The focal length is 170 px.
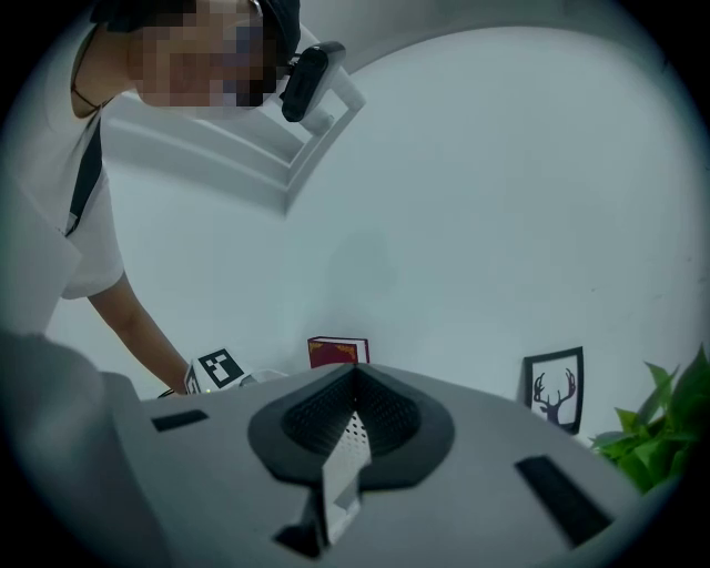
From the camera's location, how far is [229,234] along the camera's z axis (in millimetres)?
502

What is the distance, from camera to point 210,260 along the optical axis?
43.8cm

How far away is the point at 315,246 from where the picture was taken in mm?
551

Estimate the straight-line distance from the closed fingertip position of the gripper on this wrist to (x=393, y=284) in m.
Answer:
0.32

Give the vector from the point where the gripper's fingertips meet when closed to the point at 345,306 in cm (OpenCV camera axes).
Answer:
(-1.7, 1.8, 36.2)

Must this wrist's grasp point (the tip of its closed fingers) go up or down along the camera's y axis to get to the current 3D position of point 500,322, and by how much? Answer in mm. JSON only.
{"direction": "down", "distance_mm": 31}

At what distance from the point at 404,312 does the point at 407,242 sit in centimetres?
17.1

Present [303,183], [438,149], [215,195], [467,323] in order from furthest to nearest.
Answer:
[303,183]
[215,195]
[438,149]
[467,323]

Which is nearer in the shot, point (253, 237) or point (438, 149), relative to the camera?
point (438, 149)

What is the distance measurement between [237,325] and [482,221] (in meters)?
0.75

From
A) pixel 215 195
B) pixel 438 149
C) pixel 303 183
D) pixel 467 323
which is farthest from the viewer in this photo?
pixel 303 183

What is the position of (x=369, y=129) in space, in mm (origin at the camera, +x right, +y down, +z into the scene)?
(59, -562, 488)

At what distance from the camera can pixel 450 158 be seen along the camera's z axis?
1.137ft

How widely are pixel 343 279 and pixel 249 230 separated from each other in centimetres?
43.2

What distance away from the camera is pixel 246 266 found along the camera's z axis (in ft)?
1.79

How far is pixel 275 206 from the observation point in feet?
2.27

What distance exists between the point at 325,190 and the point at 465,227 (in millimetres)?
473

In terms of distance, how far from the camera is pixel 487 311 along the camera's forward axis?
29.5 cm

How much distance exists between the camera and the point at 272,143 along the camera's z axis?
0.61 metres

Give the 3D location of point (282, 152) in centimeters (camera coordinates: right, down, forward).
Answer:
(-35.2, -63.8, 66.6)

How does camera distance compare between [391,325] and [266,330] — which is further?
[266,330]

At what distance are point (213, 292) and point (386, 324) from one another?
528 mm

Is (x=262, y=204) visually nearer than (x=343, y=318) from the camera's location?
No

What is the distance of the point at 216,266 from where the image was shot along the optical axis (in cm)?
45.5

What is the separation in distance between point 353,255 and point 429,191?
26.8 centimetres

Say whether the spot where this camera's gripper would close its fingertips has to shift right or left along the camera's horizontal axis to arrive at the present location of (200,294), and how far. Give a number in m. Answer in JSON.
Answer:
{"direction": "left", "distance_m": 0.456}

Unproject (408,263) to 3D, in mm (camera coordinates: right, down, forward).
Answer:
(133, -44, 391)
